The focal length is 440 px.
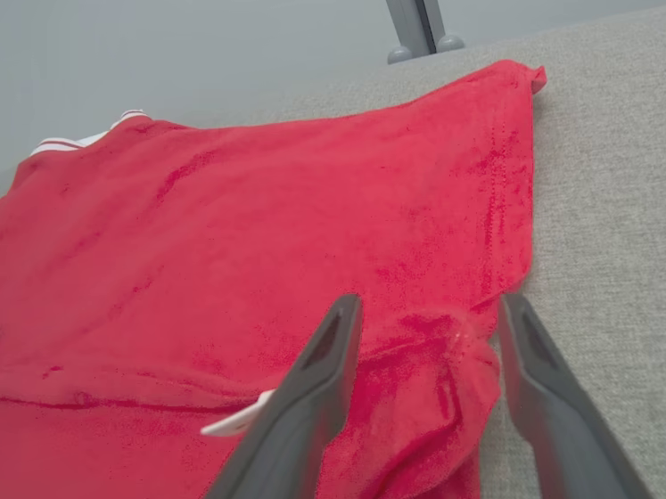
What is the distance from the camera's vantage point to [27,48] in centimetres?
81.8

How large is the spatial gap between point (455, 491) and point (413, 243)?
98mm

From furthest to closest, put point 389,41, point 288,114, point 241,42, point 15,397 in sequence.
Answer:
point 241,42 → point 389,41 → point 288,114 → point 15,397

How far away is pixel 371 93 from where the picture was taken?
310 millimetres

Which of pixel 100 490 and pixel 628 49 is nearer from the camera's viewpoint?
pixel 100 490

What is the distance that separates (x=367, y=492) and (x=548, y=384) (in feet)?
0.221

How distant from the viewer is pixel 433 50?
25.44 inches

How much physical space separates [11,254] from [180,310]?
173 millimetres

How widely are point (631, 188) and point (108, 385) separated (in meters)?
0.228

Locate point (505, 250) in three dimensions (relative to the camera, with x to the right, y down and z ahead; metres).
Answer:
(0.065, 0.000, 0.160)

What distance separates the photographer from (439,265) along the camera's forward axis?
169mm

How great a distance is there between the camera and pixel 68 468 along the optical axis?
0.184m

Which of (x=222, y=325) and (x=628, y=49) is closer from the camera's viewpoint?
(x=222, y=325)

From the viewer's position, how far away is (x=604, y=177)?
170 millimetres

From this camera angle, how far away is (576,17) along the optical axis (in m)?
0.535

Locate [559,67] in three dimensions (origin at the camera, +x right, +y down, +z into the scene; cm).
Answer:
(13.3, -10.9, 24.3)

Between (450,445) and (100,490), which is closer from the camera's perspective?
(450,445)

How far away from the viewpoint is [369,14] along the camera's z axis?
0.624 metres

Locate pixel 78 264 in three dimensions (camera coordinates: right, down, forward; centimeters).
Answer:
(-14.2, 0.9, 27.9)

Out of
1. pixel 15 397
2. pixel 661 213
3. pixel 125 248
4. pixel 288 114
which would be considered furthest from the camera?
pixel 288 114

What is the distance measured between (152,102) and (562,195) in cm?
81.2

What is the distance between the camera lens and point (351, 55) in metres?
0.676

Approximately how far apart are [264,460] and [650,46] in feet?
0.941
